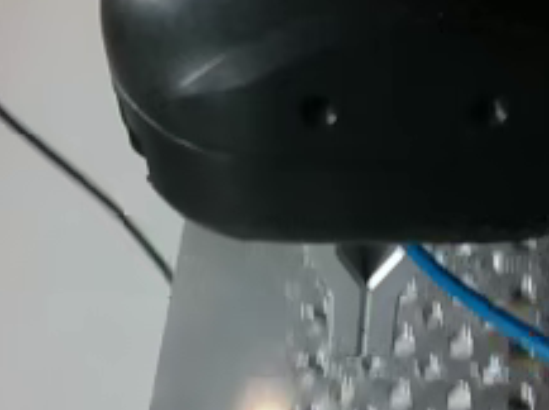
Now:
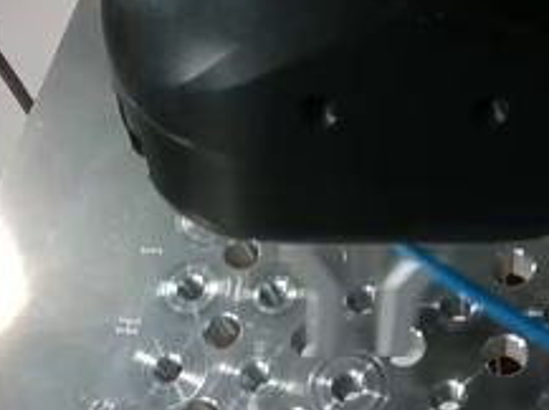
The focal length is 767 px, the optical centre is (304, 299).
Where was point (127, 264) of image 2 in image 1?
[264, 402]
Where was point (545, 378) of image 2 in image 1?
out of view
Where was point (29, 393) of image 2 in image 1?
out of view
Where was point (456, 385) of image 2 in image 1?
out of view
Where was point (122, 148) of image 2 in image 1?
[245, 312]
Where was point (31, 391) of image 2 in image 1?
out of view
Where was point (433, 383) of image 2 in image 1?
out of view
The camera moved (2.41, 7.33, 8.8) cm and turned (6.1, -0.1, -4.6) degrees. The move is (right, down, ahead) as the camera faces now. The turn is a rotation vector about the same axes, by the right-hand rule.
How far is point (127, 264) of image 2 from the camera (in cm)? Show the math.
Match in image 1: (264, 402)
Lens distortion: small
With the camera's turn undone = (264, 402) rotated by (-6.1, 0.1, 4.6) degrees = (253, 483)
Parallax in y = 483 - 264 = 219 px
Pixels from centre = 483 - 299 = 184 px
Depth = (focal length * move down - pixels from centre * move ahead) / parallax = (767 * 7.33 - 184 * 8.8) / 219 = (5622.11 - 1619.2) / 219 = 4002.91 / 219 = 18.3 cm
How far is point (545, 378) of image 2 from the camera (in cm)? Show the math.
Match in image 1: out of view, so can't triangulate
Depth by eye ~ 15.0 cm
